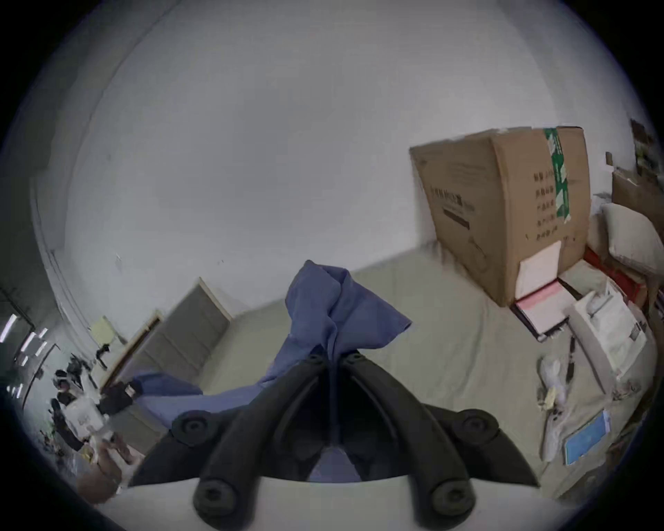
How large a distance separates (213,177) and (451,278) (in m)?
1.277

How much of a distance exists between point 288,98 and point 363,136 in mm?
411

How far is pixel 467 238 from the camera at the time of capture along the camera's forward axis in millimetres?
598

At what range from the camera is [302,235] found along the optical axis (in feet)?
3.395

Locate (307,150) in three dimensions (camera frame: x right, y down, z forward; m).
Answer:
(-0.118, -0.552, 0.829)

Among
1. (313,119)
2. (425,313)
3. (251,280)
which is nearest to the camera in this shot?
(425,313)

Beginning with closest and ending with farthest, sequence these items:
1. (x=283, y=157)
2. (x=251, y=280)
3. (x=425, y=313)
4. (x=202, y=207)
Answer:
1. (x=425, y=313)
2. (x=283, y=157)
3. (x=202, y=207)
4. (x=251, y=280)

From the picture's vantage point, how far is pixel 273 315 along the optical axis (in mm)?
1094

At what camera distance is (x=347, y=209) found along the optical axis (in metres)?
0.958

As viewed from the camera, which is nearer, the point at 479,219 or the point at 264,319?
the point at 479,219

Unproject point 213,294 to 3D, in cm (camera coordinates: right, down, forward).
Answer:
(-87.6, 21.1, 127.1)

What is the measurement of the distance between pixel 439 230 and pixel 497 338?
2.101 ft

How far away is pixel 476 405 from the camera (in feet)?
0.959

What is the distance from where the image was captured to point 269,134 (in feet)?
2.598

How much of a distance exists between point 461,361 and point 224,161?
1306mm

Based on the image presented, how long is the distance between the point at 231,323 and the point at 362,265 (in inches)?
39.38

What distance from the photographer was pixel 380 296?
0.811 metres

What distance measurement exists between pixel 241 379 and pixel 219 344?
485mm

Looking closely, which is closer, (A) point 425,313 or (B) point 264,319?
(A) point 425,313

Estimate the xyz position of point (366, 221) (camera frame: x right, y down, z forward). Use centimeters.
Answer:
(17.8, -22.6, 98.0)

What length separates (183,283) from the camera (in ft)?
4.118

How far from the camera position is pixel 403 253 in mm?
1023

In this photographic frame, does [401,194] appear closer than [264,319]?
Yes
